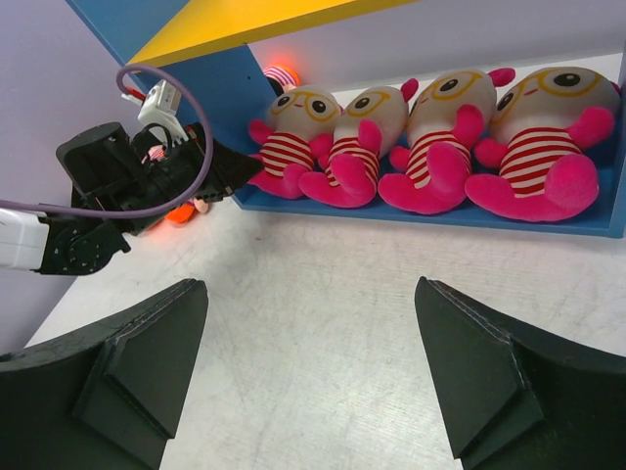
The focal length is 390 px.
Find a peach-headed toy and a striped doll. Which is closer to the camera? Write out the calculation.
Peach-headed toy: at (558, 113), depth ≈ 37.8 cm
Striped doll: at (370, 126), depth ≈ 46.2 cm
Comparison: 37.8 < 46.2
Closer: peach-headed toy
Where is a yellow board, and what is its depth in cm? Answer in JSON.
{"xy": [207, 26], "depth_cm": 40.3}
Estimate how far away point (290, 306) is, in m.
0.485
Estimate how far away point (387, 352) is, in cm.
39.7
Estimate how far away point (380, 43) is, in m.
0.674
